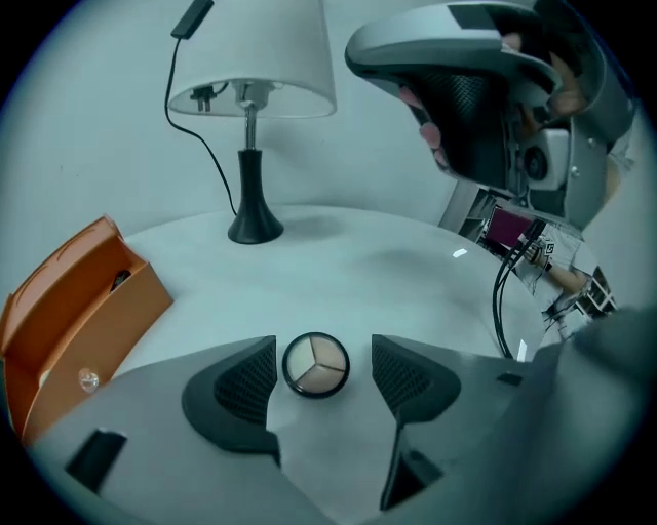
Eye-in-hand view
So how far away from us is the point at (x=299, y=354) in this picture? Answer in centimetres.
10.3 cm.
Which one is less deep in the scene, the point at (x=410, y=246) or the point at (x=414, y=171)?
Closer: the point at (x=410, y=246)
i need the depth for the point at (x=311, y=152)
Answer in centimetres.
Estimated at 32.0 cm.
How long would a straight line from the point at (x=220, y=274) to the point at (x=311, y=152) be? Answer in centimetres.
Close to 32.8 cm.
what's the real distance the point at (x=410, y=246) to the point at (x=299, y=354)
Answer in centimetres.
About 28.8 cm, straight-line.
